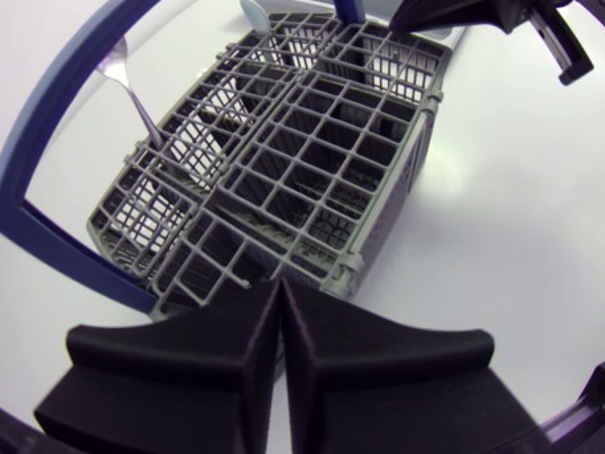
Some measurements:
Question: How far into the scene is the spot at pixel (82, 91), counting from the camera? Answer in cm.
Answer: The depth is 43.0 cm.

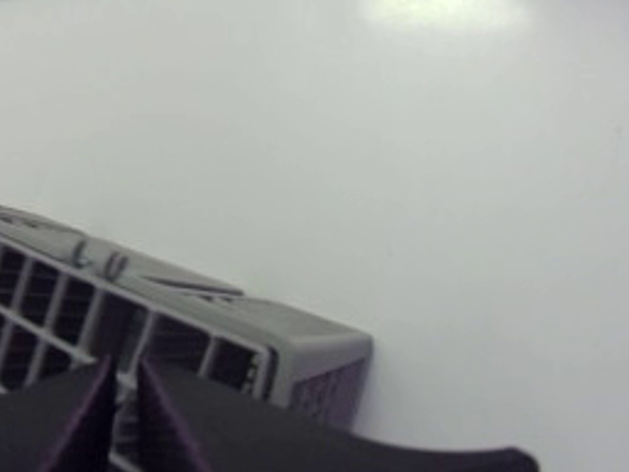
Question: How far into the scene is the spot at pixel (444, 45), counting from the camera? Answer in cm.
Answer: The depth is 23.4 cm.

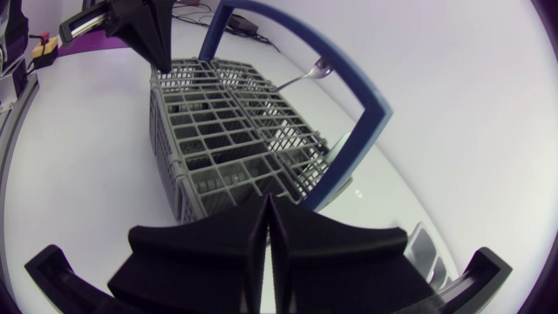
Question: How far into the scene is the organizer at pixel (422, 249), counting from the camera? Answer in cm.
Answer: The depth is 28.3 cm.

